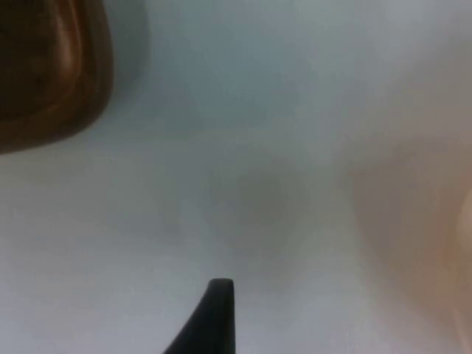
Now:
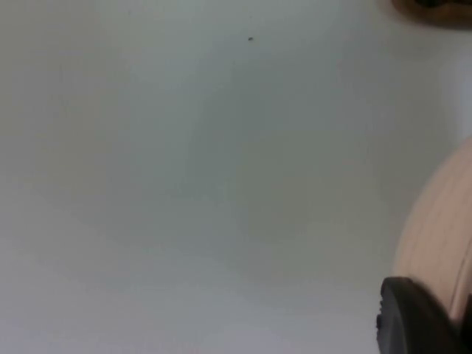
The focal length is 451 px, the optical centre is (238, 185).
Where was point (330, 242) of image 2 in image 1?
out of view
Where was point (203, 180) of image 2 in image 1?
out of view
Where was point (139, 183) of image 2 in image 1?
out of view
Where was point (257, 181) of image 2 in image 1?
out of view
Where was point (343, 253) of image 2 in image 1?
out of view
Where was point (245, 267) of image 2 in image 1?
out of view
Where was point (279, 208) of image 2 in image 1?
out of view
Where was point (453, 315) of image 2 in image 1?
on the gripper
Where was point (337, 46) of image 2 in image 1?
out of view
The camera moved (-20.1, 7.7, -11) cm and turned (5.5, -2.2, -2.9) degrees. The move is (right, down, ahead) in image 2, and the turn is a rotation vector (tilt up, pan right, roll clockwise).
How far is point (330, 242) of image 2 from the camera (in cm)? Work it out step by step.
Same point in image 1: out of view, so can't triangulate
Depth by eye ~ 23.7 cm
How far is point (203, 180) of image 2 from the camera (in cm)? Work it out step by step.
Same point in image 1: out of view, so can't triangulate
Depth by eye ~ 22.2 cm
